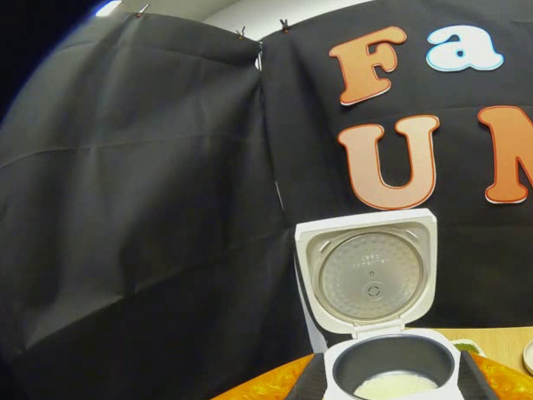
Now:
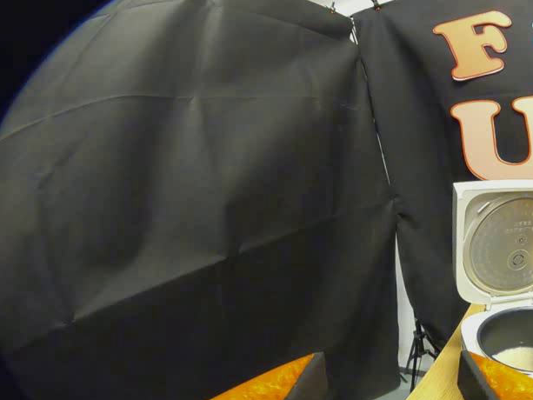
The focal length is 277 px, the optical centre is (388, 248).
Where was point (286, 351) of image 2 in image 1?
[198, 379]
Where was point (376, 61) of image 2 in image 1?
[275, 87]
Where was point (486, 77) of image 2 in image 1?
[372, 100]
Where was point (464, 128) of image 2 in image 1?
[350, 154]
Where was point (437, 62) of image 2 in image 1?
[329, 86]
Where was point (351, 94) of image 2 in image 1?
[244, 125]
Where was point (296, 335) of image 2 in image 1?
[202, 365]
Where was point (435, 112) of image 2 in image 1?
[326, 138]
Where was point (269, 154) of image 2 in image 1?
[157, 197]
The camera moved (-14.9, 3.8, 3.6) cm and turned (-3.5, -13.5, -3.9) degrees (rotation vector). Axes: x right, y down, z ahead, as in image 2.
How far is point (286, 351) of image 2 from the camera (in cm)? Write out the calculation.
Match in image 1: (198, 379)
Lens distortion: too large to triangulate
Depth by eye ≈ 64.7 cm
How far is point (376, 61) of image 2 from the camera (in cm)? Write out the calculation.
Match in image 1: (275, 87)
Lens distortion: too large to triangulate
Depth by eye ≈ 86.7 cm
